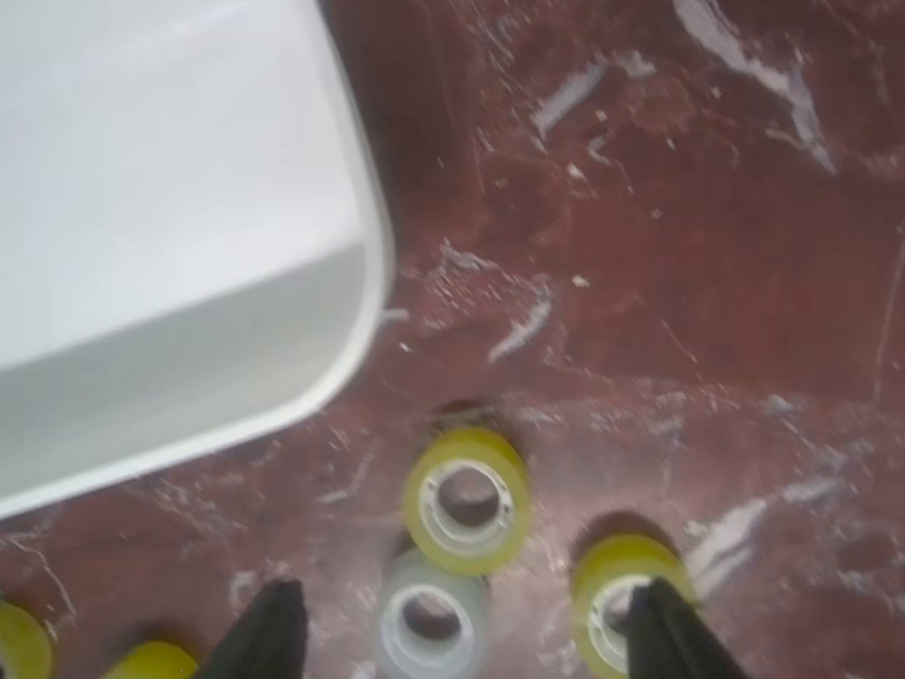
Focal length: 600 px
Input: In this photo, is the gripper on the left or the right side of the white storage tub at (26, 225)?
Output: right
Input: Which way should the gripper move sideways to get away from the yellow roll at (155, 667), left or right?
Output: right
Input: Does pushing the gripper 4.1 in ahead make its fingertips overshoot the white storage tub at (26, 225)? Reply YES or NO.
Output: NO
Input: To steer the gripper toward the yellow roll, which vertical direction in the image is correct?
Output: down
